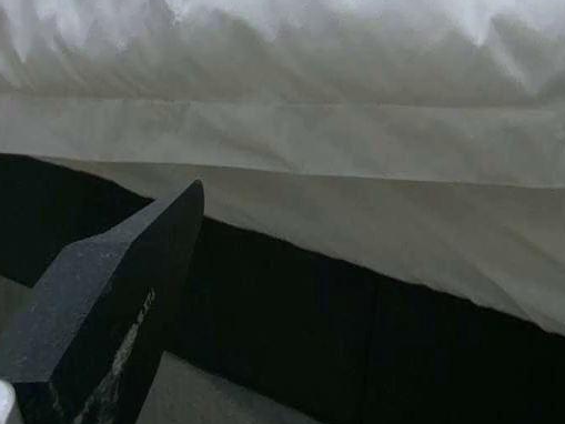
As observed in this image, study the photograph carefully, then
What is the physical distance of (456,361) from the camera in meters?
0.413

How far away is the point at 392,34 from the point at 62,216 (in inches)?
16.05

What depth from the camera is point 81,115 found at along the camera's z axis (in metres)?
0.453

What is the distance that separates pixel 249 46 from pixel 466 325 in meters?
0.226

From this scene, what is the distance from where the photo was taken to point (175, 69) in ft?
1.269

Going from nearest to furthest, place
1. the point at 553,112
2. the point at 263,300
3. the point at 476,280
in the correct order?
the point at 553,112 < the point at 476,280 < the point at 263,300

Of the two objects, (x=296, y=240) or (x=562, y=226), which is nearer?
(x=562, y=226)

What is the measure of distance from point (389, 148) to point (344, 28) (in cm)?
6.2

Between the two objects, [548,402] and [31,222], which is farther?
[31,222]

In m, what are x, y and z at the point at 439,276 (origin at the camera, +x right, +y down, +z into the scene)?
(0.117, 0.037, 0.388)

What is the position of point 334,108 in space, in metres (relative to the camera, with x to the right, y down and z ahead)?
(0.034, -0.050, 0.343)

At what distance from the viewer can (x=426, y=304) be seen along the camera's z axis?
0.414m

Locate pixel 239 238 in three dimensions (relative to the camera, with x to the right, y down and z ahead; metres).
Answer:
(-0.035, 0.017, 0.485)

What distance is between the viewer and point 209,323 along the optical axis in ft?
1.733

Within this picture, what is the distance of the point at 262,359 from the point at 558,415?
257 millimetres

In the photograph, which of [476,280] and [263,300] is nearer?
[476,280]

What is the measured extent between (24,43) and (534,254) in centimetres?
40.3

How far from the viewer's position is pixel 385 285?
0.426 m

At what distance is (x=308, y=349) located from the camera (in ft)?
1.564

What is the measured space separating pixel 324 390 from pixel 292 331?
4.8 cm

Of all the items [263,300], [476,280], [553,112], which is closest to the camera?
[553,112]

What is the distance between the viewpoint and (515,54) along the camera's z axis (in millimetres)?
280

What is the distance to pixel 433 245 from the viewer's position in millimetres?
375
